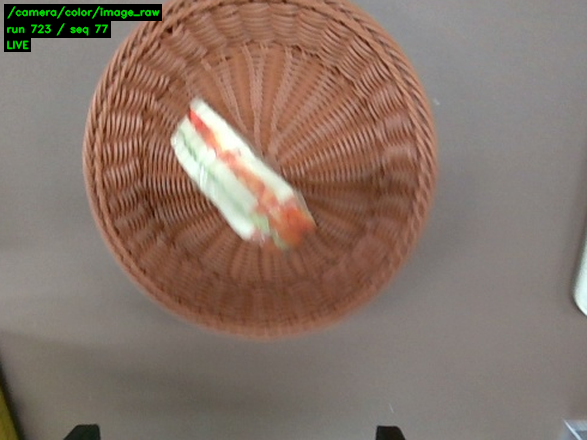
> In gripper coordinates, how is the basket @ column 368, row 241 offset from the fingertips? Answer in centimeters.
Estimate: 10.0 centimeters right, 4.5 centimeters up and 28.3 centimeters forward.
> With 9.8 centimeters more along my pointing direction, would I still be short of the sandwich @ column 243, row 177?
Yep.
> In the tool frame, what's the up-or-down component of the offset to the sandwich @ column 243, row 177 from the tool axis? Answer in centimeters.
The sandwich @ column 243, row 177 is 9.9 centimeters up.
